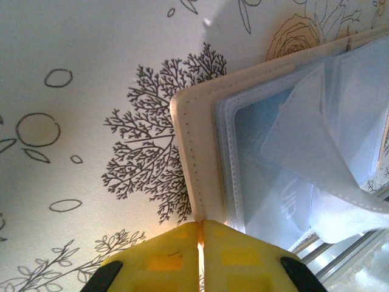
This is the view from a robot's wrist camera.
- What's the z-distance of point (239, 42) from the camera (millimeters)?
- 84 millimeters
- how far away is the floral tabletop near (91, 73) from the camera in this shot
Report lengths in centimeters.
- 6 centimeters
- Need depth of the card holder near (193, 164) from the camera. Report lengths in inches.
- 3 inches
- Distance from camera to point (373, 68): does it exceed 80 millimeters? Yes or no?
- yes
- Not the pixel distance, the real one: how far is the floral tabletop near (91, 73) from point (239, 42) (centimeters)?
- 5 centimeters
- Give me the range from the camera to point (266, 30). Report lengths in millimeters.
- 89 millimeters
